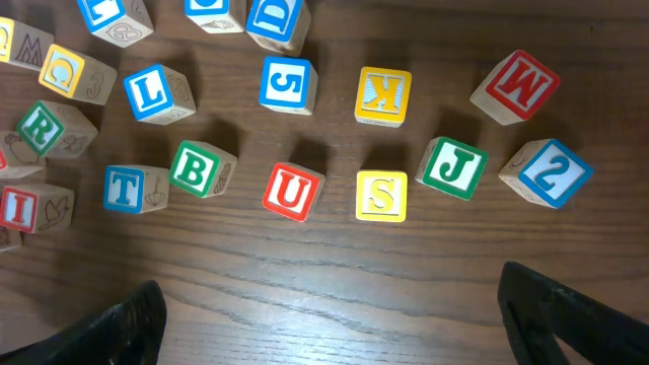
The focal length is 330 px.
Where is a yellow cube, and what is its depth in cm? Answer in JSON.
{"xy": [381, 186], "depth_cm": 19.8}
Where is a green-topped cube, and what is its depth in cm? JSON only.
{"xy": [451, 167], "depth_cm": 19.1}
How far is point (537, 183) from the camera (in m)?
0.184
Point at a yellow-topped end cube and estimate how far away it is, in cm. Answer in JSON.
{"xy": [64, 65], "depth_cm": 22.5}
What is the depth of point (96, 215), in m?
0.262
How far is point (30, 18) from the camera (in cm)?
26.1
